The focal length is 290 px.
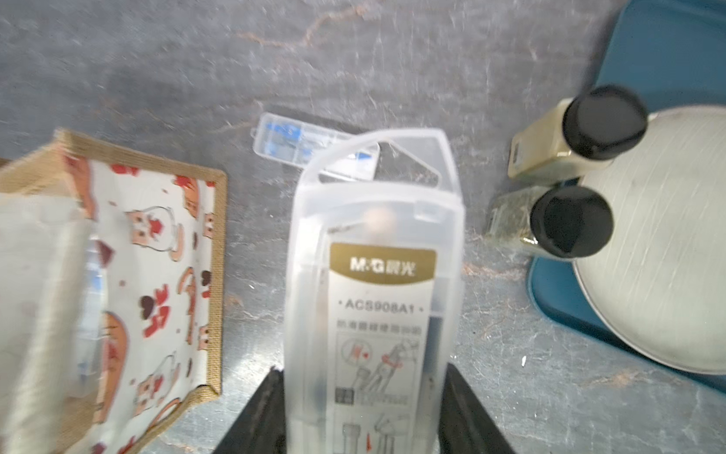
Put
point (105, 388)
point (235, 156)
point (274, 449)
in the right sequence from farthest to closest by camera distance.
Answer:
point (235, 156), point (105, 388), point (274, 449)

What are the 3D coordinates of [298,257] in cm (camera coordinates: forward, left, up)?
(7.0, 1.6, -0.7)

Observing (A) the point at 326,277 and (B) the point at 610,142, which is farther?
(B) the point at 610,142

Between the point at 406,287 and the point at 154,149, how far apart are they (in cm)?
36.3

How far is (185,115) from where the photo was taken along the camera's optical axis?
1.043 ft

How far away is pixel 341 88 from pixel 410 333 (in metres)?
0.282

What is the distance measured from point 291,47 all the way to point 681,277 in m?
0.420

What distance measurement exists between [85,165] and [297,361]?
0.623ft

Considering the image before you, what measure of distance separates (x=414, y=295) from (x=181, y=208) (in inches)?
9.82

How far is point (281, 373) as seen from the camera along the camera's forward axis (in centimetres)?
8.8

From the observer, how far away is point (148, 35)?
324 millimetres

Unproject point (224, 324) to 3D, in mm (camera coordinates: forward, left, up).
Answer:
(308, 144, -94)

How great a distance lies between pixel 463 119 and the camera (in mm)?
288

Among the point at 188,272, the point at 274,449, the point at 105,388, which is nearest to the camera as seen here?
the point at 274,449

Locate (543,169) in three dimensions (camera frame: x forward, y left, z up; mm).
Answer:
(224, -139, 42)

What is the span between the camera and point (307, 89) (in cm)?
30.5

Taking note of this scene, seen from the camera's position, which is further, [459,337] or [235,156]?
[235,156]

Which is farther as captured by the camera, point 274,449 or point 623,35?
point 623,35

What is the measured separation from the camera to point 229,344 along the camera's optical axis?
0.307 meters

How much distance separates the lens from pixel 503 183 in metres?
0.284

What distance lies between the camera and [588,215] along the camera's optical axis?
17.6cm

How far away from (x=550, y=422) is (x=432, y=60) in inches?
13.44

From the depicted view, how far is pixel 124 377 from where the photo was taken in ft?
0.597
